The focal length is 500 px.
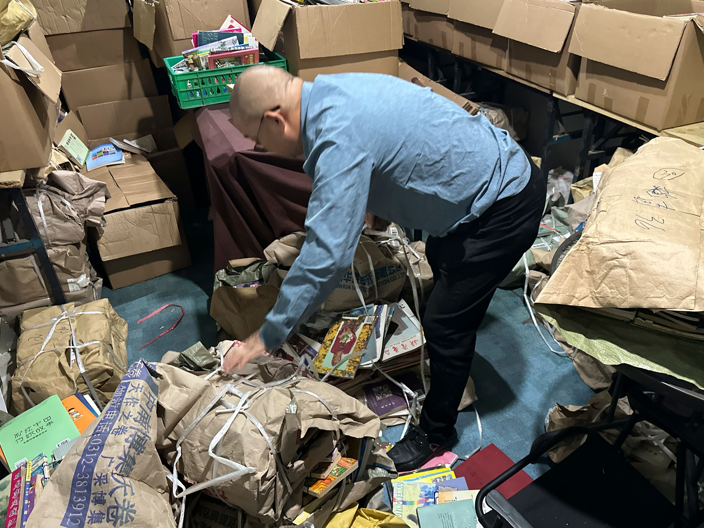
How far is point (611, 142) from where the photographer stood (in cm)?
268

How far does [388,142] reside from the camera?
3.96 feet

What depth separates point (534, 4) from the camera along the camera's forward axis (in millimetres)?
2379

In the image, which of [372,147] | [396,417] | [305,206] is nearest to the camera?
[372,147]

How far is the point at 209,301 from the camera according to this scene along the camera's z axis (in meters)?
2.47

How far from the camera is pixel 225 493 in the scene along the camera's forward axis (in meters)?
1.18

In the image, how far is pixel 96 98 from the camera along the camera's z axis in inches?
118

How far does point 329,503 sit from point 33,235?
1560 millimetres

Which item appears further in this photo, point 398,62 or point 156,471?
point 398,62

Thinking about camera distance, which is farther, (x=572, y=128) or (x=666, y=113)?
(x=572, y=128)

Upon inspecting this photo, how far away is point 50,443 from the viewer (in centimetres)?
136

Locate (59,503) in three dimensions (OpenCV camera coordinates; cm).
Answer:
(-53, 44, 94)

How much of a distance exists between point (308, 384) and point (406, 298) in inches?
32.3

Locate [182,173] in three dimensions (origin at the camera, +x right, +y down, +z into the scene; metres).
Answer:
(-1.03, -0.55, 3.11)

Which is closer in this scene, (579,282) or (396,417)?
(579,282)

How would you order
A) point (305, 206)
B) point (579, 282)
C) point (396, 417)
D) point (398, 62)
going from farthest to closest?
point (398, 62)
point (305, 206)
point (396, 417)
point (579, 282)

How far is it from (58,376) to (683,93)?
2.53 meters

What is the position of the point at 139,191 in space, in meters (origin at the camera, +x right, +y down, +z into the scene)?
(-1.07, -0.37, 2.58)

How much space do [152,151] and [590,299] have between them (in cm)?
281

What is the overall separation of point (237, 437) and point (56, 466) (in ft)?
1.34

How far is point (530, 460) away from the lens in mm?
1389

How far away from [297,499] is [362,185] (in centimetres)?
82

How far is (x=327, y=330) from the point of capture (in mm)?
1809
